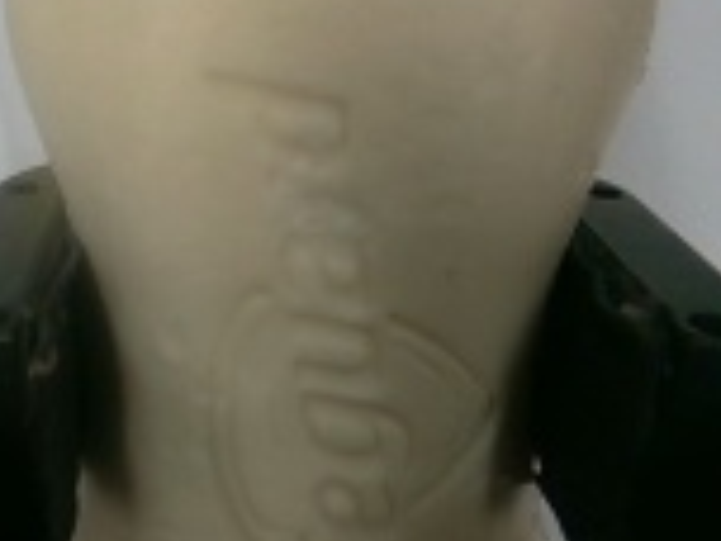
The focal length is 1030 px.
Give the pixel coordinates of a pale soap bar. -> (329, 225)
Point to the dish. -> No dish in view, so I can't say.
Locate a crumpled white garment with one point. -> I can't see the crumpled white garment here.
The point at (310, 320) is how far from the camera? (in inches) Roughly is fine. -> 3 inches
